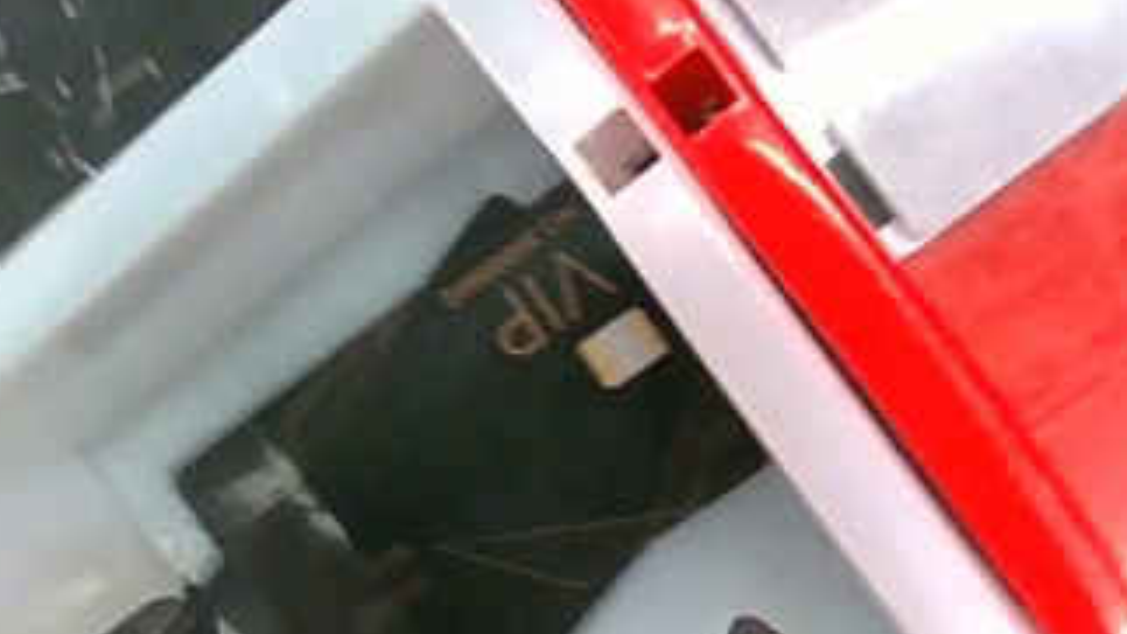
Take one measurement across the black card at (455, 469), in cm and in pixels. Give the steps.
True size ≈ 5.7 cm
Edge pixels: (346, 345), (582, 613)
Size in pixels = sqrt((582 - 346)^2 + (613 - 345)^2) = 357 px
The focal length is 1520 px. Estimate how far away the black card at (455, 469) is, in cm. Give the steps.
Depth = focal length * true size / size in pixels = 1520 * 5.7 / 357 = 24.3 cm
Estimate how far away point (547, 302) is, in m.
0.24
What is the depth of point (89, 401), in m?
0.22
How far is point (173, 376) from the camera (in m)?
0.25
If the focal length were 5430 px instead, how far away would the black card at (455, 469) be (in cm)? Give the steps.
Depth = focal length * true size / size in pixels = 5430 * 5.7 / 357 = 86.7 cm
